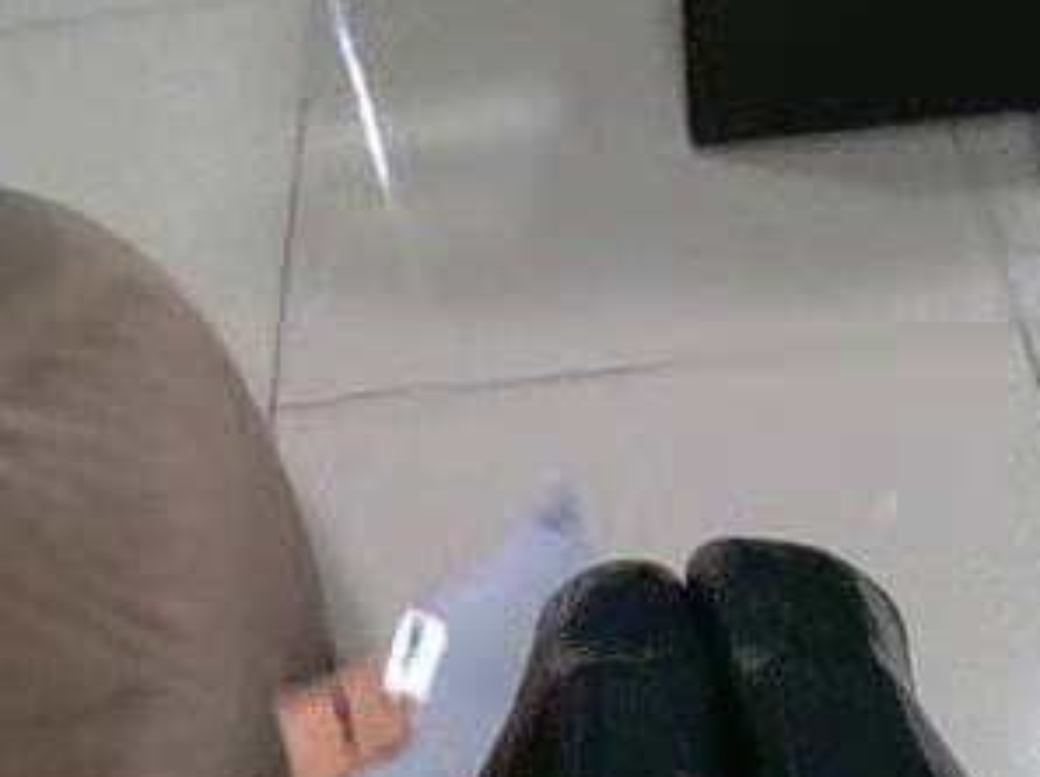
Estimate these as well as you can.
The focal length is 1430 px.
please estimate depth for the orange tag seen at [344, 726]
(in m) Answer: 0.493 metres.
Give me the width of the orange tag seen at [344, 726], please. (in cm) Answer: 4.6 centimetres.
